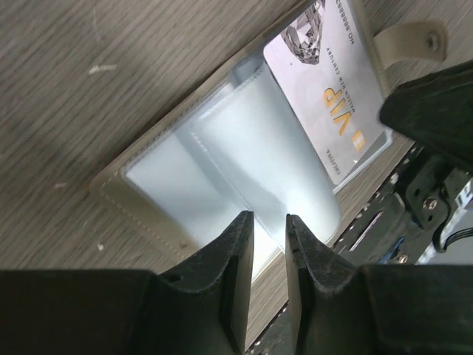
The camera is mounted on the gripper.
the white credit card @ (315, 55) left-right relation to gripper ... right
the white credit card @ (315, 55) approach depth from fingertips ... 6.1 cm
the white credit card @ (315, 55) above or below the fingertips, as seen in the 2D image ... above
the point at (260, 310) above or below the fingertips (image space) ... below
